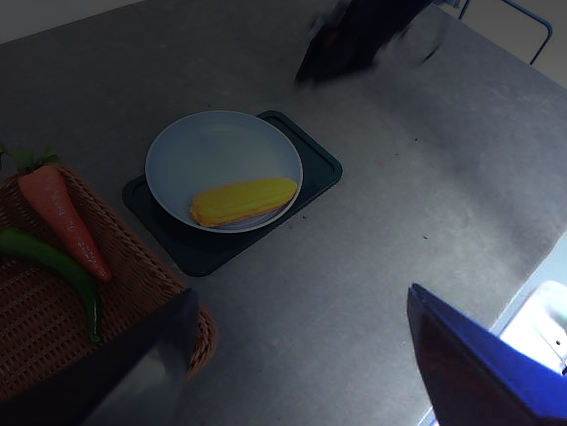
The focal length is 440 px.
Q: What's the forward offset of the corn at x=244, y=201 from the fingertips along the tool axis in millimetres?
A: 401
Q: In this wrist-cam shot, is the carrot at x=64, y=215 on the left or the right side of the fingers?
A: left
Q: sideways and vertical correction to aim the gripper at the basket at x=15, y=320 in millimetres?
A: left: 290; down: 204
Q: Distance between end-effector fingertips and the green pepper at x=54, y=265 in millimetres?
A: 420
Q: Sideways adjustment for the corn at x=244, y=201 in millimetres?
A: left: 75
